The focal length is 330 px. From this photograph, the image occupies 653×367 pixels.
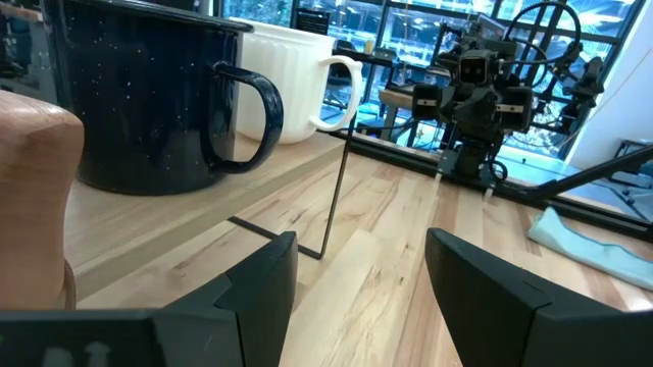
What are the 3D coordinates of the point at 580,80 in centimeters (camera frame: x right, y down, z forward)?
(132.7, -56.7, 173.3)

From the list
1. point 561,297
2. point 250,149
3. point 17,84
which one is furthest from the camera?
point 17,84

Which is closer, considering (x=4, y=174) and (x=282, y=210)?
(x=4, y=174)

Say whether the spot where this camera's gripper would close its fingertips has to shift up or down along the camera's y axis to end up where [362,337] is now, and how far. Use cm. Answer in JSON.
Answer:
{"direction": "down", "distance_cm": 11.9}

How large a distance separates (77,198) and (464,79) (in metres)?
0.56

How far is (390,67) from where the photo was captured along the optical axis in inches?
138.98

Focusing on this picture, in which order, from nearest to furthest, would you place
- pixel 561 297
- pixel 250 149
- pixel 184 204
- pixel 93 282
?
pixel 561 297, pixel 93 282, pixel 184 204, pixel 250 149

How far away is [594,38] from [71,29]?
488.9 centimetres

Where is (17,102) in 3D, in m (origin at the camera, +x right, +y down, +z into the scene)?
(-0.068, -0.018, 0.071)

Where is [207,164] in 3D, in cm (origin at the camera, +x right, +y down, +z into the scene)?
(-6.7, -1.2, 18.2)

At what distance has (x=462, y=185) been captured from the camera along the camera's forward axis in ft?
2.40

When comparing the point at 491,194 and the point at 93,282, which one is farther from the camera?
the point at 491,194

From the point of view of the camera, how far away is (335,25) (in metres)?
4.06

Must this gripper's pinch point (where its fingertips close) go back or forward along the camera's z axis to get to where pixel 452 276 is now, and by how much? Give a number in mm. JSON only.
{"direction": "back", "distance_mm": 23}

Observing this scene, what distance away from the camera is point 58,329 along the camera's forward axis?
1.40 inches

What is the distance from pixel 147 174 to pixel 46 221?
80 mm

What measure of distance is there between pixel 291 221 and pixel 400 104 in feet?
5.75

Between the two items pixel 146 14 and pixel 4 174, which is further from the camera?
pixel 146 14

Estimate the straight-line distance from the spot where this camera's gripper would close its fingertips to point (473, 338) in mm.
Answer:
44

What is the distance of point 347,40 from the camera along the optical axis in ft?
13.27

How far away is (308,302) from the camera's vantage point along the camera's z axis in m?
0.33

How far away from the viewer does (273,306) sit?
7.7 centimetres

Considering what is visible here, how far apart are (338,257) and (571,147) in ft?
15.85

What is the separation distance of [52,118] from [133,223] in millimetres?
88

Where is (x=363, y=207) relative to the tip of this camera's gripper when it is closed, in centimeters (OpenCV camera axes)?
(4.6, 1.5, 43.4)

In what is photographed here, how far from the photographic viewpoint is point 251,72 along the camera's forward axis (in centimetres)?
16.4

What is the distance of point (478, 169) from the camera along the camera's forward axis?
72.9 cm
